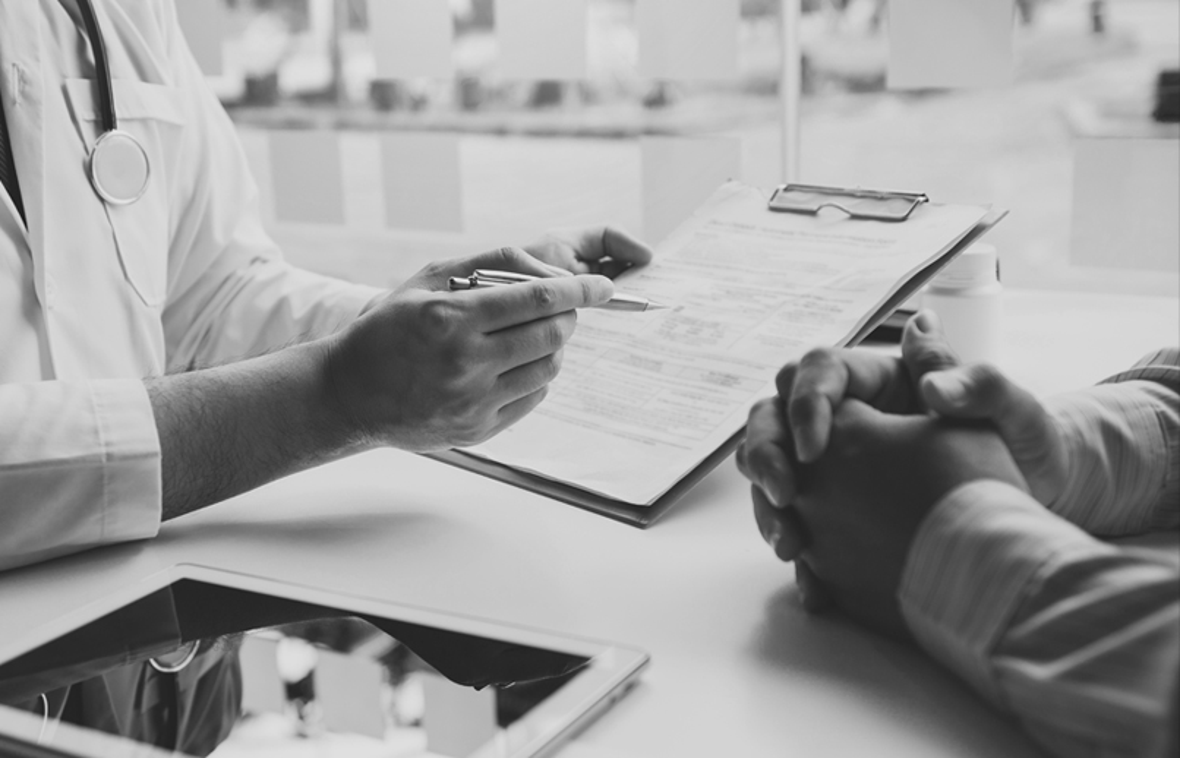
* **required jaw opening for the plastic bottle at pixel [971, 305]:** 5.4 centimetres
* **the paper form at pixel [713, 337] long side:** 32.9 centimetres
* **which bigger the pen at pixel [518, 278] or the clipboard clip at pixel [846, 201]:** the pen
